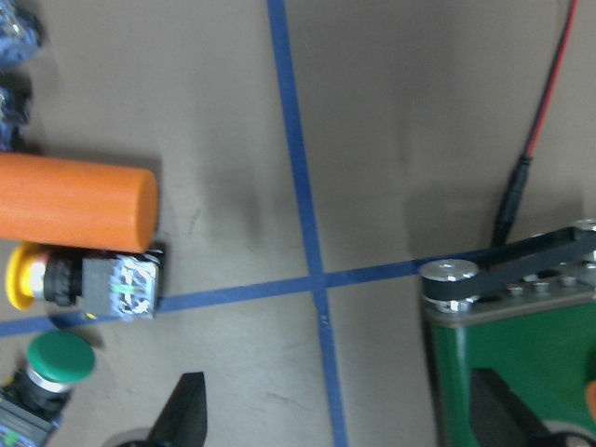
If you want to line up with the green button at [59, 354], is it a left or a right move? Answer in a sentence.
The green button at [59, 354] lies to the gripper's left.
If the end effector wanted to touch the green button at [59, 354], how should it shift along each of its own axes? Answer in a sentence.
The fingertips will meet the green button at [59, 354] after a gripper-frame move of 6.1 inches to the left, 1.1 inches down and 3.4 inches forward.
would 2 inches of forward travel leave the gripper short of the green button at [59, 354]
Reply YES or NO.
YES.
